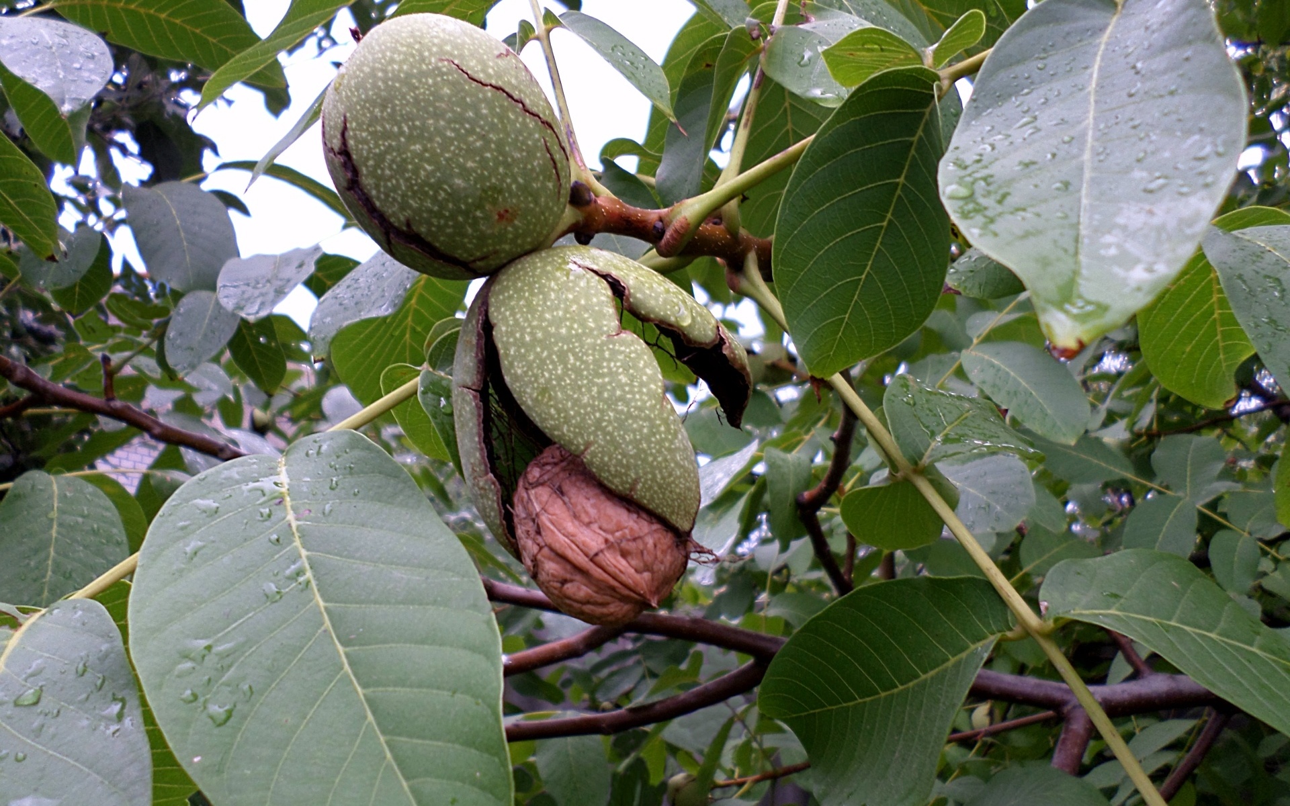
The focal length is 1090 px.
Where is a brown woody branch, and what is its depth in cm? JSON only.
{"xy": [766, 646], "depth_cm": 25.9}
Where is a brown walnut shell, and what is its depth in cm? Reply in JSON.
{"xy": [592, 543], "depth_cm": 17.8}
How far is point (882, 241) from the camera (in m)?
0.194
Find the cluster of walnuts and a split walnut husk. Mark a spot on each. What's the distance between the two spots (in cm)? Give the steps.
Cluster of walnuts: pixel (534, 314), depth ≈ 18.0 cm
Split walnut husk: pixel (587, 424), depth ≈ 17.4 cm
Offset across the image ≈ 2.0 cm
Depth offset = 18.0 − 17.4 = 0.6 cm
Straight-line distance = √(offset across the image² + depth offset²) = √(2.0² + 0.6²) = 2.1 cm
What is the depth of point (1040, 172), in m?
0.135
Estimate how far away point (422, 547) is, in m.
0.160
